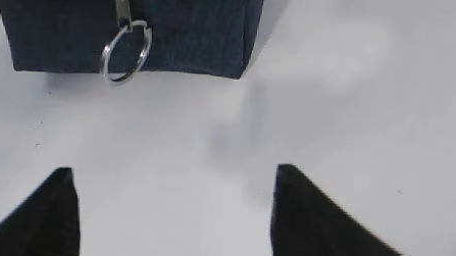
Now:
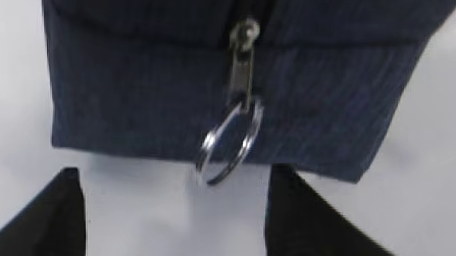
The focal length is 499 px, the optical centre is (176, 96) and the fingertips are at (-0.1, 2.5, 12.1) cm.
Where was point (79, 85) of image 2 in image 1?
[22, 26]
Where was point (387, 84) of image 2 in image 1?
[225, 8]
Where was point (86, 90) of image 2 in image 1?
[28, 29]
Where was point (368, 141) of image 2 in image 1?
[233, 47]
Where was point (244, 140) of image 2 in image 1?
[141, 52]
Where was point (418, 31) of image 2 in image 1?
out of view
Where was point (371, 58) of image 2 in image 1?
out of view
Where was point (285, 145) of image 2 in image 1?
[176, 55]
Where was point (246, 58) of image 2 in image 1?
out of view
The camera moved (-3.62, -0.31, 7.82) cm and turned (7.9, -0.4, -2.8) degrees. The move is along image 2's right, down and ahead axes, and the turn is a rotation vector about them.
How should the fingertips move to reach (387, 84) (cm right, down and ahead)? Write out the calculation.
Same point in image 1: (225, 8)
Lens distortion: small
Without the rotation = (225, 8) rotated by (-7.9, 0.4, 2.8) degrees = (230, 80)
Parallax in x = 230 - 387 = -157 px
Pixels from centre = 230 - 176 = 54 px
Depth = (focal length * move right - pixels from centre * move ahead) / parallax = (499 * (-3.62) - 54 * 7.82) / (-157) = (-1806.38 - 422.28) / (-157) = -2228.66 / (-157) = 14.2 cm
Right of the camera = (x - centre x) * depth / focal length = (387 - 176) * 14.2 / 499 = 6.0 cm
Down from the camera = (y - centre y) * depth / focal length = (84 - 96) * 14.2 / 499 = -0.3 cm
From the fingertips = (right, down, depth) - fingertips = (6.0, -0.3, 14.2) - (-0.1, 2.5, 12.1) = (6.1, -2.8, 2.1) cm
Between the fingers? no
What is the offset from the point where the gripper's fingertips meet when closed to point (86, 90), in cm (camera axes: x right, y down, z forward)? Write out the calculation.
Same point in image 1: (28, 29)
Lens distortion: small
Without the rotation = (28, 29) rotated by (-7.9, 0.4, 2.8) degrees = (35, 91)
Parallax in x = 35 - 86 = -51 px
Pixels from centre = 35 - 176 = -141 px
Depth = (focal length * move right - pixels from centre * move ahead) / parallax = (499 * (-3.62) - (-141) * 7.82) / (-51) = (-1806.38 - (-1102.62)) / (-51) = -703.76 / (-51) = 13.8 cm
Right of the camera = (x - centre x) * depth / focal length = (86 - 176) * 13.8 / 499 = -2.5 cm
Down from the camera = (y - centre y) * depth / focal length = (90 - 96) * 13.8 / 499 = -0.2 cm
From the fingertips = (right, down, depth) - fingertips = (-2.5, -0.2, 13.8) - (-0.1, 2.5, 12.1) = (-2.4, -2.7, 1.7) cm
Between the fingers? no
